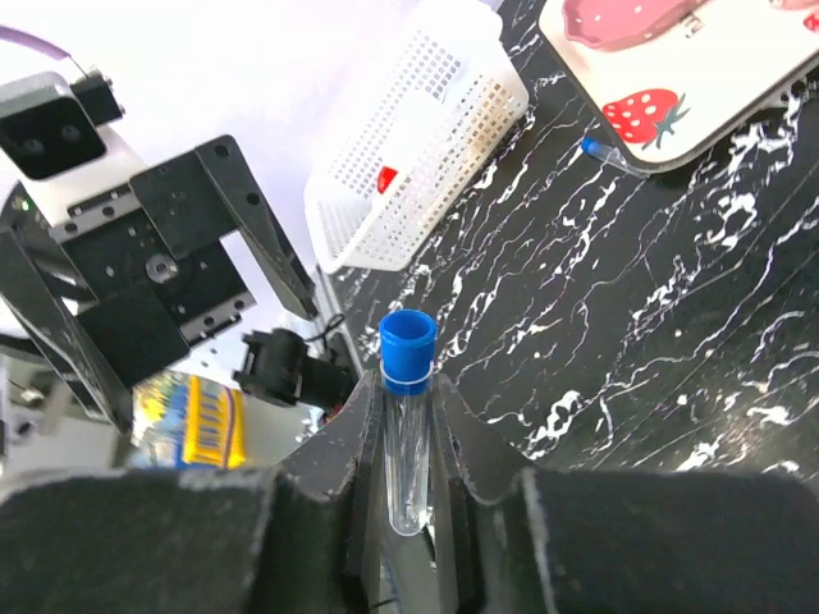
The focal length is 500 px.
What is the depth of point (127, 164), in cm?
27.6
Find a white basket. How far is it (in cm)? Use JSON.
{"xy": [453, 60], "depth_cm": 72.2}
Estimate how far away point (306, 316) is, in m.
0.25
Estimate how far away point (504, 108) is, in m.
0.57
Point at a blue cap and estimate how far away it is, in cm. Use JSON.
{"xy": [407, 331], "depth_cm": 11.6}
